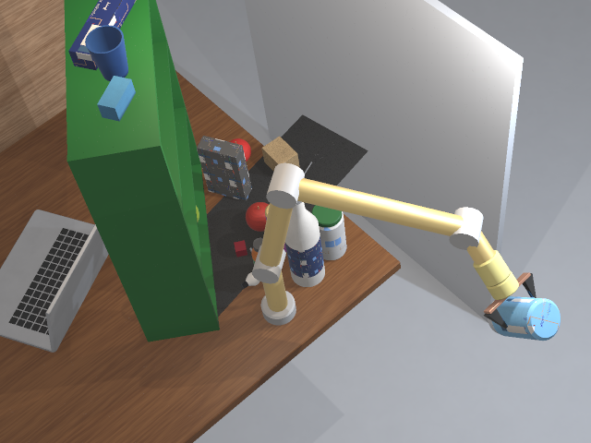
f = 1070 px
quick check: the jar at (331,232) or the block at (116,98) closer to cam? -> the block
quick check: point (51,366) or the cup at (108,51) closer to cam? -> the cup at (108,51)
quick check: point (8,256) or point (495,308) closer to cam? -> point (495,308)
quick check: point (162,96) or point (26,252) closer to cam? -> point (162,96)
